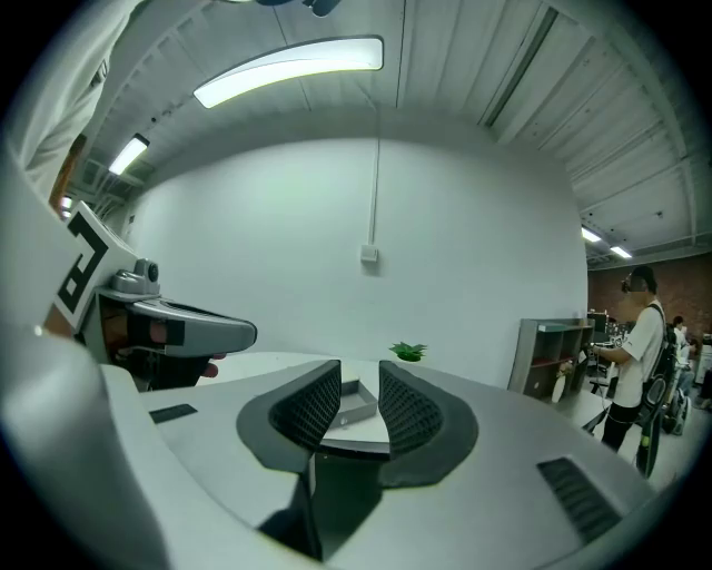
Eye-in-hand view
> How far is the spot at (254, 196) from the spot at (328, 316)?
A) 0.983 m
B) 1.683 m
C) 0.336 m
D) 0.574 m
A
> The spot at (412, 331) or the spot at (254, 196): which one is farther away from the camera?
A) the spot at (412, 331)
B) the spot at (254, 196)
B
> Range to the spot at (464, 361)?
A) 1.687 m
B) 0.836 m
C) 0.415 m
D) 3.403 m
B
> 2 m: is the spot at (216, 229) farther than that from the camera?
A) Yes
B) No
B
